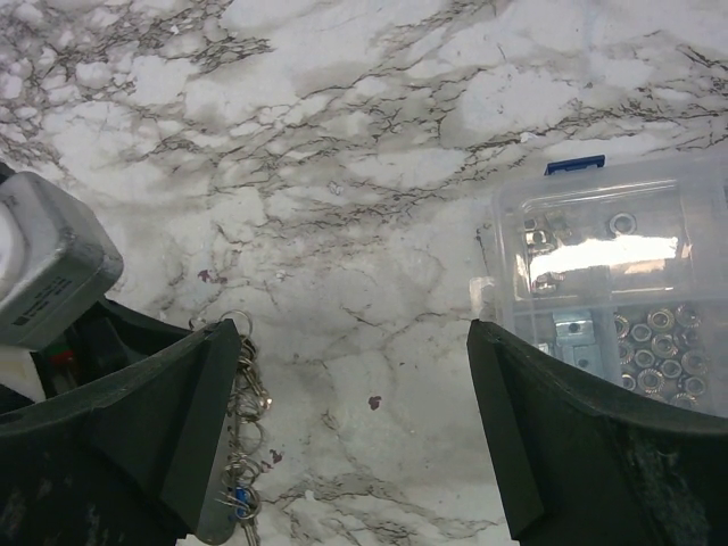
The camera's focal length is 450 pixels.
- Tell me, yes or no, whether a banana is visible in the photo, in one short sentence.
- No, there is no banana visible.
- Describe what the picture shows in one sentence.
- Two dark gripper fingers reach over a white and grey marbled surface, with a clear plastic box of small metal parts on the right and a grey and black object beside a cluster of metal rings on the left.
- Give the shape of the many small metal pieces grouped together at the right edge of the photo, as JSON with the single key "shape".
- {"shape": "ring"}
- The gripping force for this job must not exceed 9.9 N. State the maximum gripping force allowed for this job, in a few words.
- 9.9 N at most
- The gripper tips — how far from the spot @ (237, 501)?
- I'd put it at 0.218 metres.
